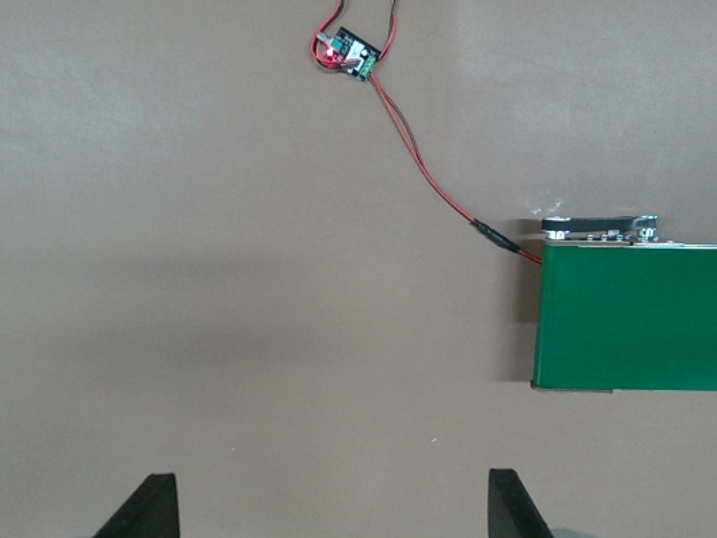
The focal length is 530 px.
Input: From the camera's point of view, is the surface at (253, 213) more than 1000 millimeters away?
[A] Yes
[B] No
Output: [B]
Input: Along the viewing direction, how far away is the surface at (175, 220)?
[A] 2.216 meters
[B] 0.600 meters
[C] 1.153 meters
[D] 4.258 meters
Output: [B]
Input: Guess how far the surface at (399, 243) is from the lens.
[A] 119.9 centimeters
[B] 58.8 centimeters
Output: [B]
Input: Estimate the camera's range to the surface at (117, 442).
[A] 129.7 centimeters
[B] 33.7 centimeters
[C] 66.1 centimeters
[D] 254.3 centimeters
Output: [C]
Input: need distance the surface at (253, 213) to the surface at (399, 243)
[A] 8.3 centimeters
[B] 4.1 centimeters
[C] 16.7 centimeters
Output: [C]
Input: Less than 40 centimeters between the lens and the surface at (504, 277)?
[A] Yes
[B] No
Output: [B]
